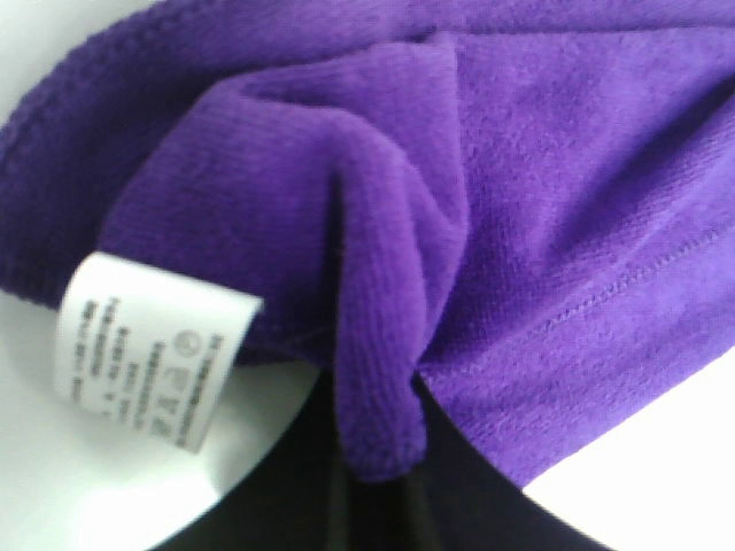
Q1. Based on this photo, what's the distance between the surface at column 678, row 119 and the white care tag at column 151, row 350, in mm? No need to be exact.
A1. 147 mm.

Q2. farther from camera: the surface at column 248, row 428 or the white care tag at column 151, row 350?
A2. The surface at column 248, row 428.

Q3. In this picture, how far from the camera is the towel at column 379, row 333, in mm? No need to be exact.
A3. 86 mm.

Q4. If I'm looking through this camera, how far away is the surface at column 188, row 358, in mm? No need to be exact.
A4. 89 mm.

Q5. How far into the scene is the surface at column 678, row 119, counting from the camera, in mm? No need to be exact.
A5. 157 mm.

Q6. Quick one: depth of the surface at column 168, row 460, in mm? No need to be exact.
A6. 115 mm.

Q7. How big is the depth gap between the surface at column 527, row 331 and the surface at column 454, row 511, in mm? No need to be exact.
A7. 76 mm.

